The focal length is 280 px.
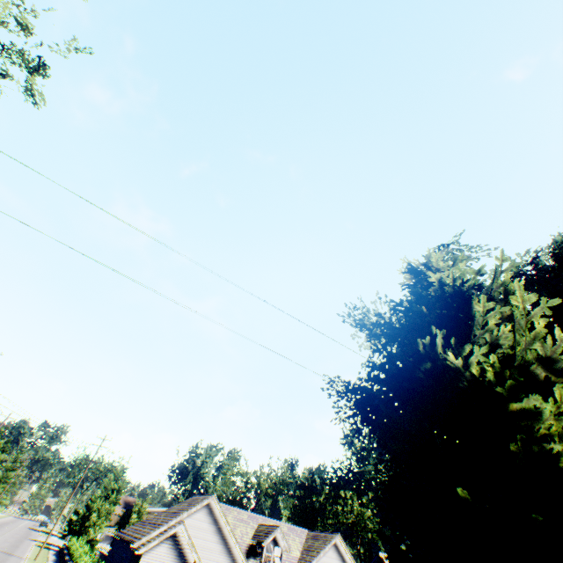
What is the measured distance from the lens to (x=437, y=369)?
4980mm

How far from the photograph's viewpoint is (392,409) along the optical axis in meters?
8.74

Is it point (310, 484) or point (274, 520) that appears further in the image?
point (310, 484)

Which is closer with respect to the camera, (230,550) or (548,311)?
(548,311)

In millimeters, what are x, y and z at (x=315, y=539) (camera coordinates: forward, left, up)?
(31266, -3762, -28676)

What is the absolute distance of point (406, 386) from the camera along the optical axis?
523 centimetres

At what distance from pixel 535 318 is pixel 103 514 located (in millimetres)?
59775

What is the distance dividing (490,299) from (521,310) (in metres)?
1.58

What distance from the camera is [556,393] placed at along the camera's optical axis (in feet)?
12.3

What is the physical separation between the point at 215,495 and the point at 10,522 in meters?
75.1

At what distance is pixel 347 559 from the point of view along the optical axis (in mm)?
29906

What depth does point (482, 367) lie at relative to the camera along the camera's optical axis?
174 inches

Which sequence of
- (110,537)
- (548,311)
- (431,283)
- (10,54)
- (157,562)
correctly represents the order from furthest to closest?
(110,537)
(157,562)
(10,54)
(431,283)
(548,311)

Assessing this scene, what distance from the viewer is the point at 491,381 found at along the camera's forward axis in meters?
4.53

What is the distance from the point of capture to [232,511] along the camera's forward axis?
30.5 metres

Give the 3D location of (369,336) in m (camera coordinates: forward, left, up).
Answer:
(11.54, -3.62, -2.25)

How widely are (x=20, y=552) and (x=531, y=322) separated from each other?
52.4 metres

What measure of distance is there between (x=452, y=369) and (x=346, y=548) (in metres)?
37.6

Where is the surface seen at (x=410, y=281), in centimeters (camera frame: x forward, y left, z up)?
(756, -346, 1)

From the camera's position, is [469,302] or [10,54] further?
[10,54]

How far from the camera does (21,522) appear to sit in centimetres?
6881

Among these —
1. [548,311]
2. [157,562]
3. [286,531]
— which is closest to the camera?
[548,311]

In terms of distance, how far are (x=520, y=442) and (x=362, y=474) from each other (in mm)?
83294
